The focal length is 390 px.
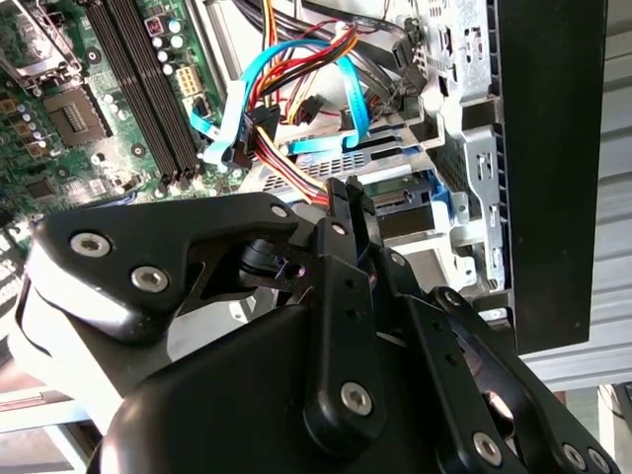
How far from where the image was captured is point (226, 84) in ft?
0.98

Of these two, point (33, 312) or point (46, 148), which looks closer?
point (33, 312)

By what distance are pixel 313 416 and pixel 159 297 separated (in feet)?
0.11

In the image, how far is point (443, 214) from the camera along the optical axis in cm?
17.5

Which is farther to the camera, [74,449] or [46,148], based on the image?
[74,449]

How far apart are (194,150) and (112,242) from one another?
0.25 metres

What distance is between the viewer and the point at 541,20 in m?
0.13

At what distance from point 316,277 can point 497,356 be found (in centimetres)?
5.4

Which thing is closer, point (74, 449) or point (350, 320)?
point (350, 320)

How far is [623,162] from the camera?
32.4 cm

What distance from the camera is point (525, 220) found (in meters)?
0.16

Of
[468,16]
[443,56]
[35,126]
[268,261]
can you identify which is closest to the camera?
[268,261]

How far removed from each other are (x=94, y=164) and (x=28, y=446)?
1.377 ft

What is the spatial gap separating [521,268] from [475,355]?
83 millimetres

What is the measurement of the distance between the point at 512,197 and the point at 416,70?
0.12 meters

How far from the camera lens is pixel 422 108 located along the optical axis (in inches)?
9.87

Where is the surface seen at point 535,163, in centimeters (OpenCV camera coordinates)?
(8.6, -2.8, 15.1)

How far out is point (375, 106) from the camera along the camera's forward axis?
0.876ft

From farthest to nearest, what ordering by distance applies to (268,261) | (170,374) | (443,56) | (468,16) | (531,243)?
(443,56) > (531,243) > (468,16) > (268,261) > (170,374)

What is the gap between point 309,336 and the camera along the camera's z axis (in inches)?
3.20

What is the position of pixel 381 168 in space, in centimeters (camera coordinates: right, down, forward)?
(3.3, -3.3, 19.1)

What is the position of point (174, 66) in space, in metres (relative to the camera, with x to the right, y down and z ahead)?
(-0.102, -0.122, 0.282)

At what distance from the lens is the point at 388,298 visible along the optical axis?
0.364ft
